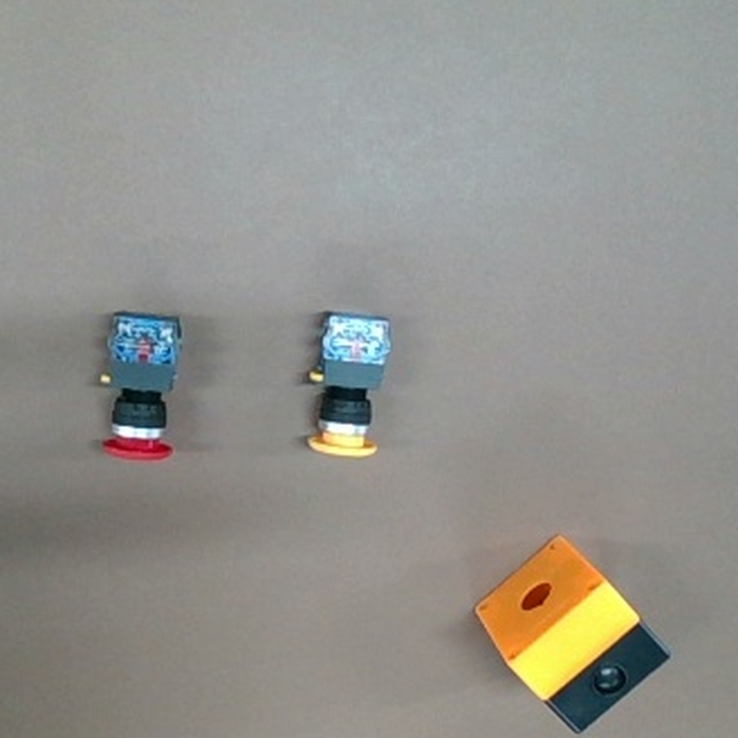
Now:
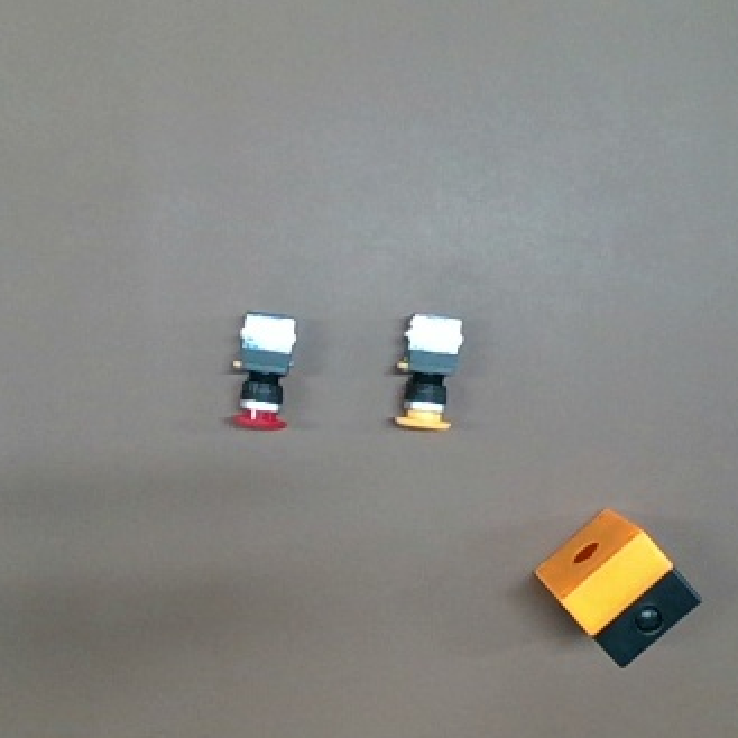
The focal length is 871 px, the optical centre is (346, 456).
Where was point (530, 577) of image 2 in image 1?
[469, 617]
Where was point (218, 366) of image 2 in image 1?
[81, 377]
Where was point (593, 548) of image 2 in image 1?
[544, 591]
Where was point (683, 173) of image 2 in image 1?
[661, 132]
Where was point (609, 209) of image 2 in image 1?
[570, 176]
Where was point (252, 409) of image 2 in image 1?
[128, 436]
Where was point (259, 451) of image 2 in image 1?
[139, 483]
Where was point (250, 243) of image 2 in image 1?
[116, 219]
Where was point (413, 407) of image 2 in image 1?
[331, 429]
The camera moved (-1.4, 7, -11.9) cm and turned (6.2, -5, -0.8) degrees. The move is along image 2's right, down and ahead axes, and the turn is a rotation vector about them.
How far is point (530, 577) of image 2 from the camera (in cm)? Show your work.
Match in image 1: (469, 617)
Lens distortion: small
Corrected for the turn = (469, 617) rotated by (-6.2, 5, 0.8) degrees = (549, 723)
Disparity in y = 723 - 577 = 146 px
Pixels from centre = 723 - 456 = 267 px
Depth = (focal length · move down - pixels from centre · move ahead) / disparity = (871 · 7 - 267 · (-11.9)) / 146 = (6097 - (-3177.3)) / 146 = 9274.3 / 146 = 63.5 cm
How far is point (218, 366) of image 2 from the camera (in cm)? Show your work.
Match in image 1: (81, 377)
Lens distortion: small
Corrected for the turn = (81, 377) rotated by (-6.2, 5, 0.8) degrees = (163, 469)
Disparity in y = 469 - 366 = 103 px
Pixels from centre = 469 - 456 = 13 px
Depth = (focal length · move down - pixels from centre · move ahead) / disparity = (871 · 7 - 13 · (-11.9)) / 103 = (6097 - (-154.7)) / 103 = 6251.7 / 103 = 60.7 cm
